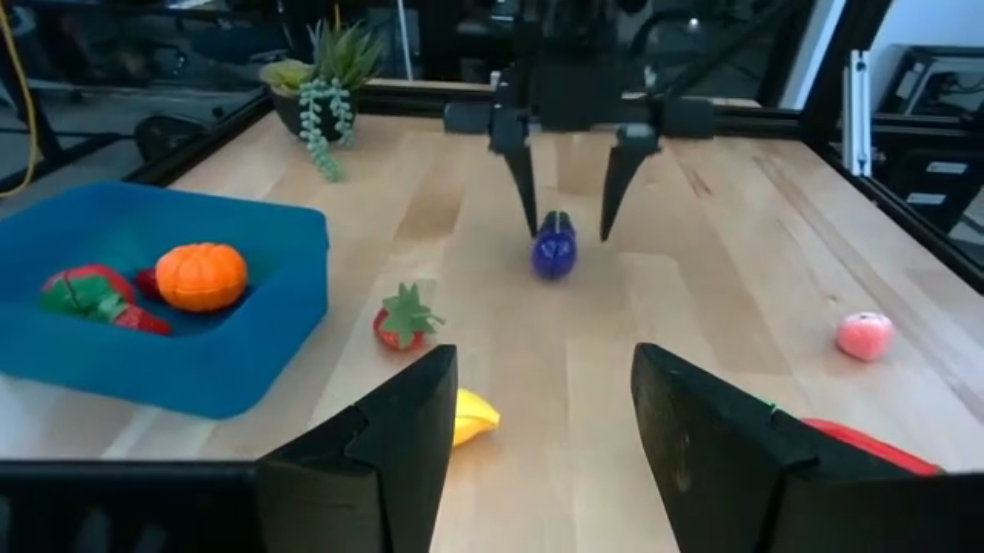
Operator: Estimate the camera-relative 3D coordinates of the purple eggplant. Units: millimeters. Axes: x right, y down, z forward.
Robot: (43, -27, 361)
